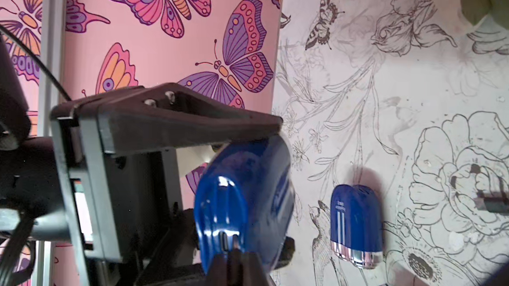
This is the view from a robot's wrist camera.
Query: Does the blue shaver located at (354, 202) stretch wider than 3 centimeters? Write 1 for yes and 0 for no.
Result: 1
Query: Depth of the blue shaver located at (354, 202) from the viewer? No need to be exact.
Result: 29 centimeters
